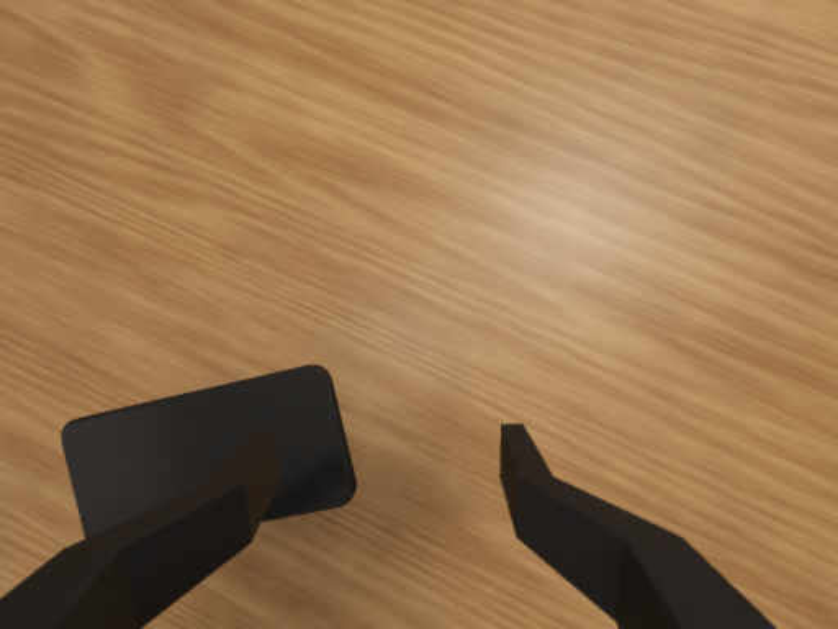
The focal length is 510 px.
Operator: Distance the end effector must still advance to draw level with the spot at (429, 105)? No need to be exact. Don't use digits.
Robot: One hundred forty-five millimetres.
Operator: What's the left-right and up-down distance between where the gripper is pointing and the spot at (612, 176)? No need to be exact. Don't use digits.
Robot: One hundred three millimetres right, then seventy-six millimetres up.
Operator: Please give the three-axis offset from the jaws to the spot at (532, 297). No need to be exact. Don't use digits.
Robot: Sixty-five millimetres right, then seventeen millimetres up, then one hundred seventeen millimetres forward.
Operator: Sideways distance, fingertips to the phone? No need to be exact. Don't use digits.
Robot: One hundred six millimetres left.
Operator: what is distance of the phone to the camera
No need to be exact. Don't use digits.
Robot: Two hundred sixty-five millimetres.
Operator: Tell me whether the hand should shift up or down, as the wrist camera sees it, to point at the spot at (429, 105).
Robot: Up.
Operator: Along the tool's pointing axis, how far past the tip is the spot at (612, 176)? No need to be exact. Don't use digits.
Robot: One hundred twenty-seven millimetres.
